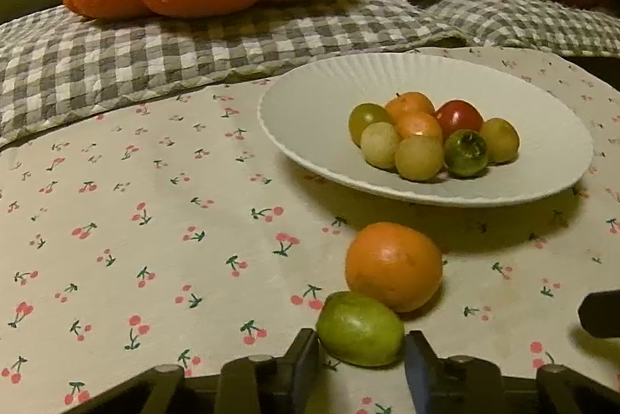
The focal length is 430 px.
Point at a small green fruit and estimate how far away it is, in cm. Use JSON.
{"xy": [360, 328], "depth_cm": 14.9}
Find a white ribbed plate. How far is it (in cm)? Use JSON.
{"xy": [551, 129], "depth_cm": 26.4}
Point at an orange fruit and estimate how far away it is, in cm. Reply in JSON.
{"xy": [394, 265], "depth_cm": 16.8}
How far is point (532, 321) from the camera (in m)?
0.181
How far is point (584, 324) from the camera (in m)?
0.151
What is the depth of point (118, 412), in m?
0.075
